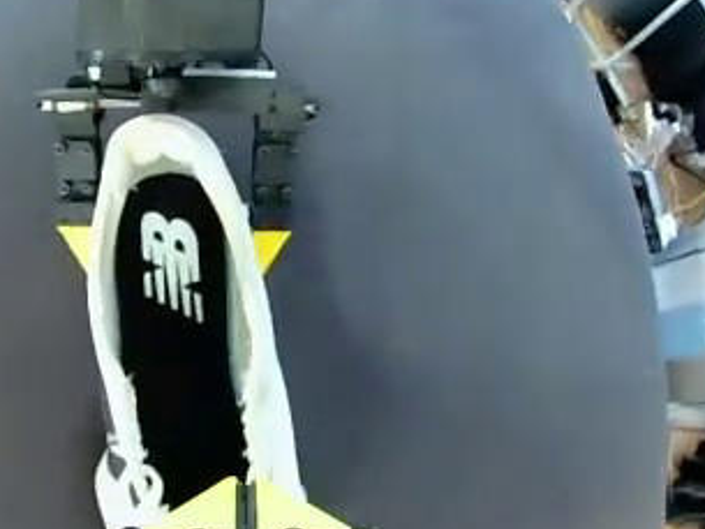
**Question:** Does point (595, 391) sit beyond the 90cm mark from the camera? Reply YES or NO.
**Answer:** NO.

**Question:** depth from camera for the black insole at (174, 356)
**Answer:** 21.9cm.

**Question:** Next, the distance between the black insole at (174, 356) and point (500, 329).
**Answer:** 21.8cm.

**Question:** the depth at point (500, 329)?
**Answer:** 32.9cm.

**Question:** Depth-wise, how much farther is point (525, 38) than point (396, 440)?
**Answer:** 12.9cm.

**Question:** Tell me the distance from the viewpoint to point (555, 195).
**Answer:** 37.4cm.

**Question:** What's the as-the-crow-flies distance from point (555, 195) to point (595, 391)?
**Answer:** 15.6cm.

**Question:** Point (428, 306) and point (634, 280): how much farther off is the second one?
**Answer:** 6.6cm.

